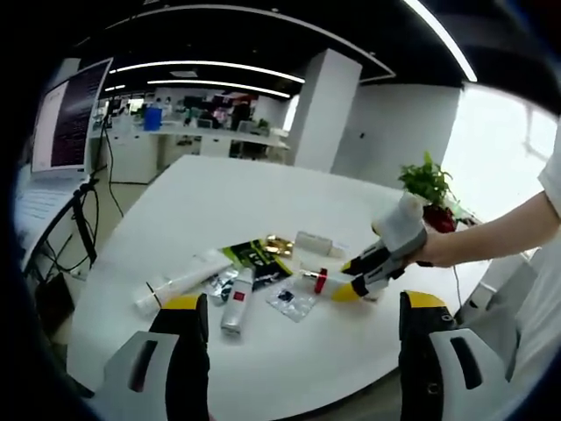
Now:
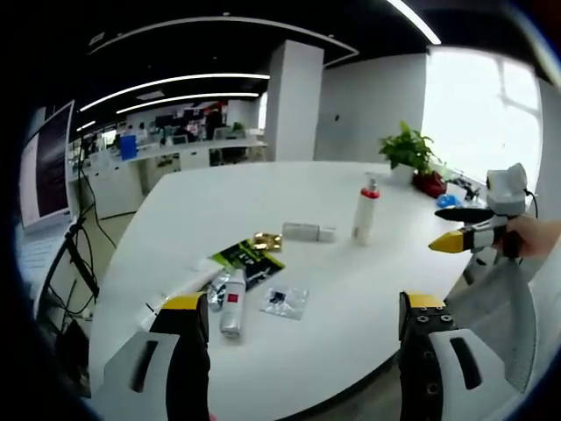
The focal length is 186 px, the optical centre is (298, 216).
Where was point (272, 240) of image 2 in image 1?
[283, 246]
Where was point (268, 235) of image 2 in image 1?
[281, 240]
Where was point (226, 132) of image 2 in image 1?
[251, 126]
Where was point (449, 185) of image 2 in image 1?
[459, 224]
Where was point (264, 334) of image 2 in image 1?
[263, 338]
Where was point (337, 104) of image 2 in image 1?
[364, 122]
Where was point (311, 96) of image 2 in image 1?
[341, 109]
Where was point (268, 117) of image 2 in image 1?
[295, 121]
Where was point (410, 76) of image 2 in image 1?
[441, 109]
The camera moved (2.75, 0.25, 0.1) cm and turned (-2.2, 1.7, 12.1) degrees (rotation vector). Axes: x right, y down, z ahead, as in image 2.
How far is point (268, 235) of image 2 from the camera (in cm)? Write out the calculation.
In image 1: (281, 240)
Lens distortion: small
Corrected for the turn = (281, 240) rotated by (2.2, -1.7, -12.1) degrees = (280, 236)
Parallax in x = 280 - 268 = 12 px
Pixels from centre = 280 - 298 = -18 px
Depth = (focal length * move right - pixels from centre * move ahead) / parallax = (186 * 2.75 - (-18) * 0.1) / 12 = (511.5 - (-1.8)) / 12 = 513.3 / 12 = 42.8 cm
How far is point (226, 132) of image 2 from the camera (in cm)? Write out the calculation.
In image 1: (251, 126)
Lens distortion: too large to triangulate
Depth ~ 330.2 cm
